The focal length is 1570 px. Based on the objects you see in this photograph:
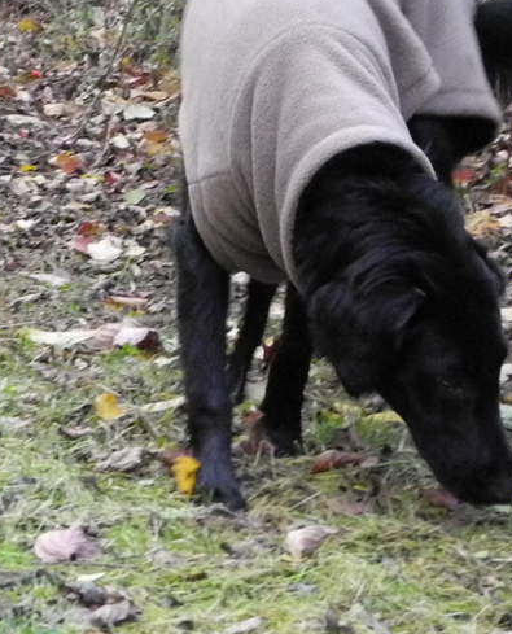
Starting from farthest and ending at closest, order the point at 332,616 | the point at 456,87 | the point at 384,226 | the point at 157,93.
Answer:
the point at 157,93 → the point at 456,87 → the point at 384,226 → the point at 332,616

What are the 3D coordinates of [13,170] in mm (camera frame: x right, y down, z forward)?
(-1159, -703, 7522)

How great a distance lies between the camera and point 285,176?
12.4 feet

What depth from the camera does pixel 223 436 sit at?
160 inches

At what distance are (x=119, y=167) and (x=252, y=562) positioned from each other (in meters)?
4.19

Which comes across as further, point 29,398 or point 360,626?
point 29,398

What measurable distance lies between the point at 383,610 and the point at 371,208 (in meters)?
1.00

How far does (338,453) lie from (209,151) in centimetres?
93

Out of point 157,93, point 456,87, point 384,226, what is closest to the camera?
point 384,226

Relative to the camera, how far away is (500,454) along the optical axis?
384 cm

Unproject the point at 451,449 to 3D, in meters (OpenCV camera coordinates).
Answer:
(0.48, 0.32, 3.86)

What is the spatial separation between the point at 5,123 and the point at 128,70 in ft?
2.83

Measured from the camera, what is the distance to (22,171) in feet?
24.5

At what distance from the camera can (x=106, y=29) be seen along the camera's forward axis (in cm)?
846

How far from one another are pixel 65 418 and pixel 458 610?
1552 millimetres

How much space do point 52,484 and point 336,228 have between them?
0.93 metres

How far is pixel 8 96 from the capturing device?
877 cm

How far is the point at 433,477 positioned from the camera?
411 centimetres

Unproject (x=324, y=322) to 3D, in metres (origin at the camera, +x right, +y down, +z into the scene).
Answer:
(0.17, 0.01, 3.81)

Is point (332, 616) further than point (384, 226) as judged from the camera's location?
No

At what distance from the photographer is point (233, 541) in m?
3.67

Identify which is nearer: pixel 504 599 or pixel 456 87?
pixel 504 599

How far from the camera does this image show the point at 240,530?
12.3 feet
